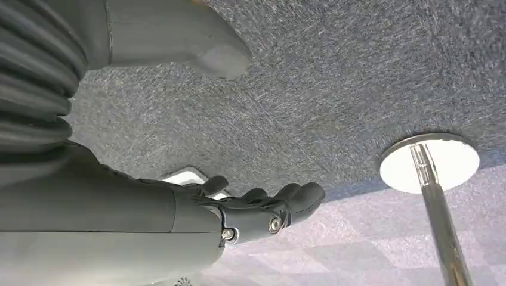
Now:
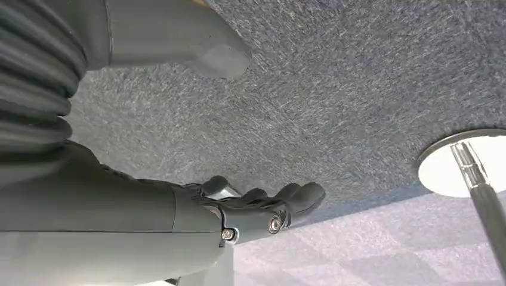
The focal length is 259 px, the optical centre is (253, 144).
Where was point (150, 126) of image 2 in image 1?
[122, 107]
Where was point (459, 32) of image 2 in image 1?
[425, 43]
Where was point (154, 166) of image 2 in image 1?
[125, 148]
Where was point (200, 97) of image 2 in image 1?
[176, 81]
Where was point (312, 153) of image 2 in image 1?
[284, 145]
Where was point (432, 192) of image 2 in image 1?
[390, 188]
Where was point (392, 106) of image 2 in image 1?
[362, 106]
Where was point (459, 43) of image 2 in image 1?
[425, 52]
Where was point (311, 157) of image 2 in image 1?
[283, 148]
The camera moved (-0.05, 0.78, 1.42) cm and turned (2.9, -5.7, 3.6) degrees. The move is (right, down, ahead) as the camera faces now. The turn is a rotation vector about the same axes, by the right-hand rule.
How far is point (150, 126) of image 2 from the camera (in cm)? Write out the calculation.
In image 1: (122, 107)
Lens distortion: small
With the camera's turn undone = (122, 107) rotated by (-2.9, 5.7, -3.6) degrees = (152, 129)
Parallax in y = 129 - 126 = 3 px, too small to triangulate
Estimated depth ≈ 98.3 cm
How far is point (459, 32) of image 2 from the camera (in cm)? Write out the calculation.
In image 1: (425, 43)
Lens distortion: small
With the camera's turn undone = (425, 43) rotated by (-2.9, 5.7, -3.6) degrees = (454, 39)
Parallax in y = 39 - 32 = 7 px, too small to triangulate
Estimated depth ≈ 56.0 cm
